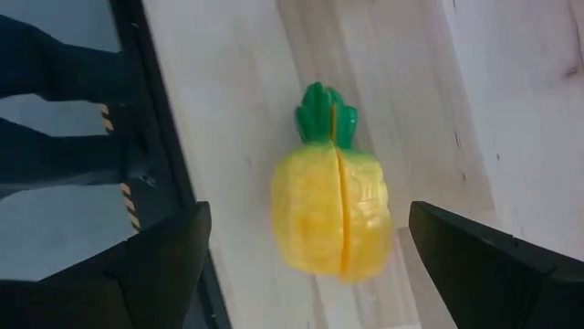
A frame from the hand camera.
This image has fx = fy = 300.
<question>how much sideways and how much vertical for the gripper to target the yellow toy pineapple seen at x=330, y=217
Use cm. Answer in a sentence.</question>
<answer>To line the gripper up with the yellow toy pineapple, it should move 0.4 cm to the right and 0.3 cm down.</answer>
